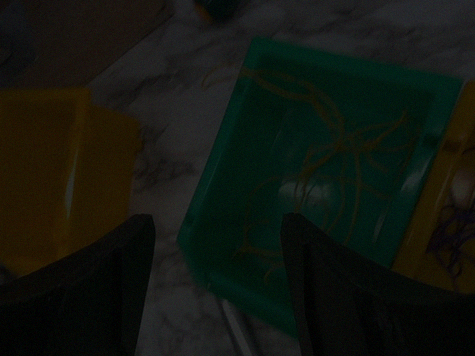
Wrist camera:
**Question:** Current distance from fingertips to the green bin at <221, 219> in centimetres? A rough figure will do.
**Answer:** Roughly 10 centimetres

